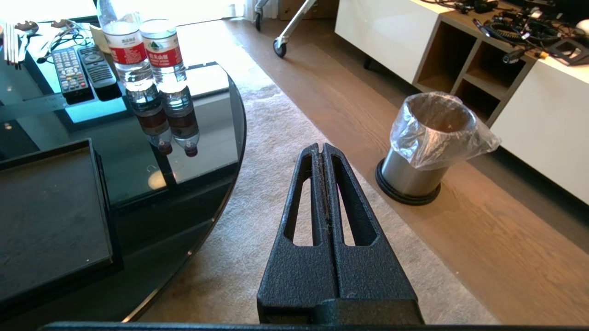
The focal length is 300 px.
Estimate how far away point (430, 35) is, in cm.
116.4
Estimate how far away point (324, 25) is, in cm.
204.0
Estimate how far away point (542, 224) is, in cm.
99.0
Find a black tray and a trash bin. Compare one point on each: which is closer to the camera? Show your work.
Black tray: pixel (45, 216), depth ~ 37.8 cm
Trash bin: pixel (428, 147), depth ~ 79.2 cm
Comparison: 37.8 < 79.2
Closer to the camera: black tray
